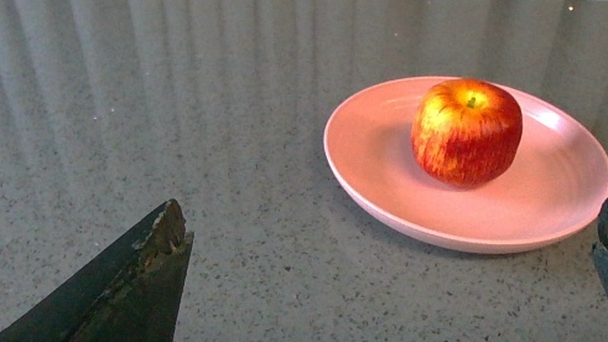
Question: Does the apple surpass 1.5 inches in width? (yes/no)
Answer: Yes

Question: Let me know the depth of the apple. Report lengths in inches. A rough figure will do.
Answer: Looks like 12 inches.

Question: How far is the plate from where the picture was taken in inches? A rough figure will do.
Answer: It's roughly 15 inches from the lens.

